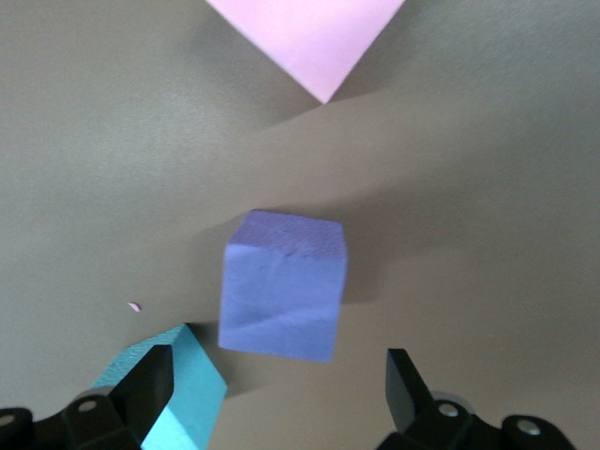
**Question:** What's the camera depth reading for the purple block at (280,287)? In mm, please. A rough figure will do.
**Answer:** 178

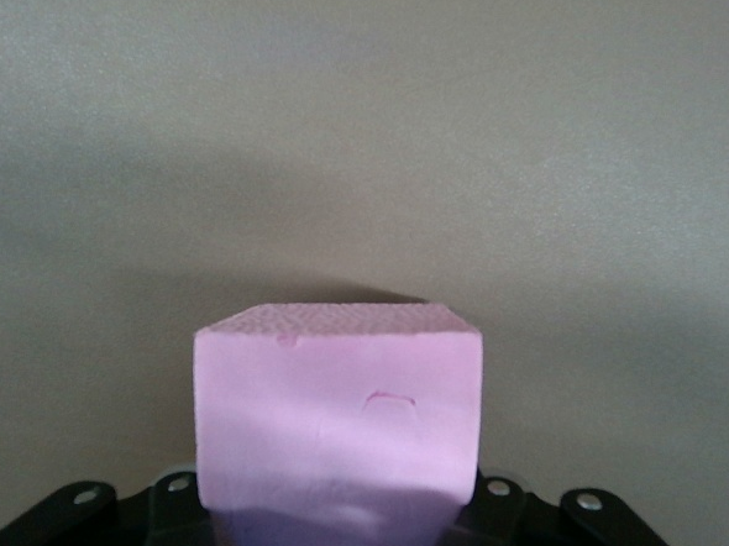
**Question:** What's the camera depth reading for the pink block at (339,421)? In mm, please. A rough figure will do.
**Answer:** 98

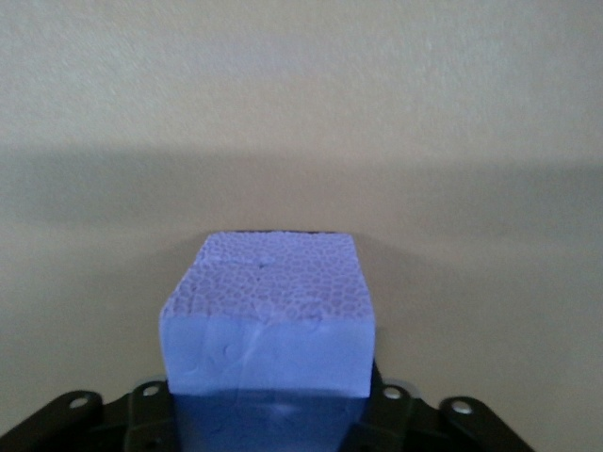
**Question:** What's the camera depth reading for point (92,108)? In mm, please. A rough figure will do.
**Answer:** 140

